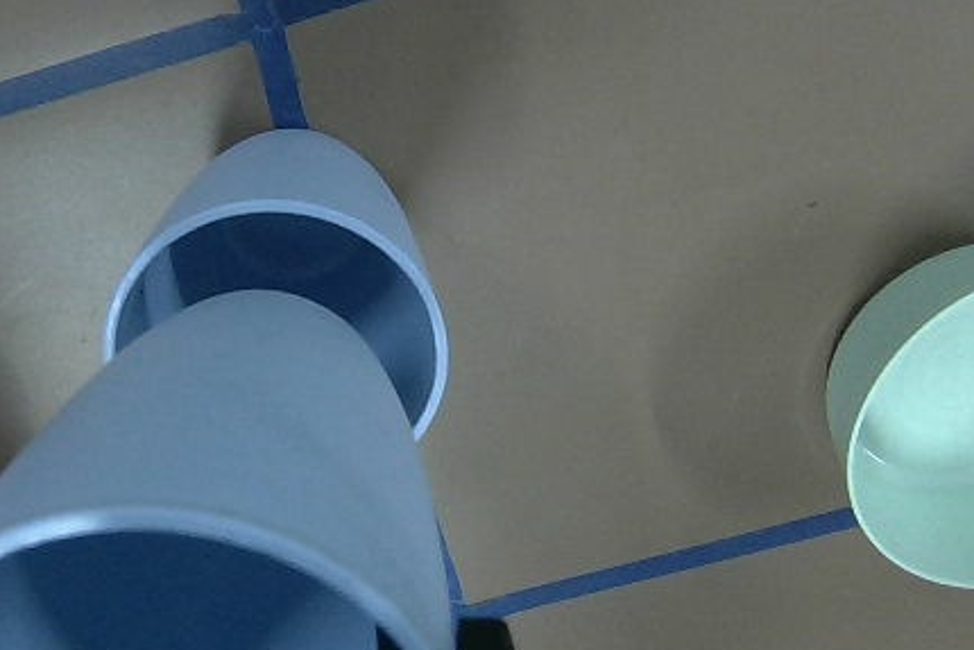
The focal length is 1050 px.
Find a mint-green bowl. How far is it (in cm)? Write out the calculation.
Pixel: (972, 440)
Endpoints: (954, 250), (954, 585)
Apparent size = 585 - 250 = 335 px
True size ≈ 11.2 cm
Distance from the camera = focal length · true size / apparent size = 1050 · 11.2 / 335 = 35.1 cm
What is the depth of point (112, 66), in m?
0.314
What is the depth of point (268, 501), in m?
0.136
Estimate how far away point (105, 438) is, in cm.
14.7
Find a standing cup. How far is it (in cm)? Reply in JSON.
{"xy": [293, 270], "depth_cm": 32.9}
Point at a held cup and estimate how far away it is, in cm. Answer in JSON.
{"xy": [180, 596], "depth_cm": 21.1}
